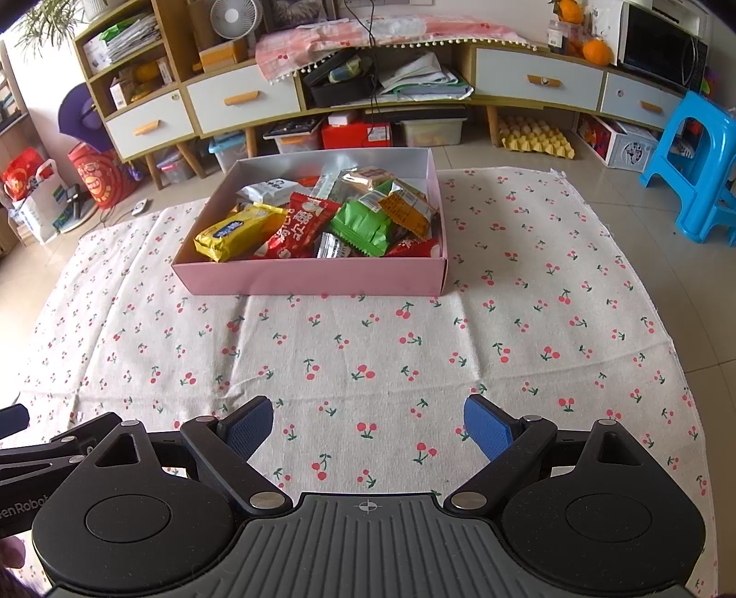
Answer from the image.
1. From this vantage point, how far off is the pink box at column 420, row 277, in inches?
11 inches
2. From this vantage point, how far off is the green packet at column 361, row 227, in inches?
11 inches
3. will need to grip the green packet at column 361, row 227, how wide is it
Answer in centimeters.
4 centimeters
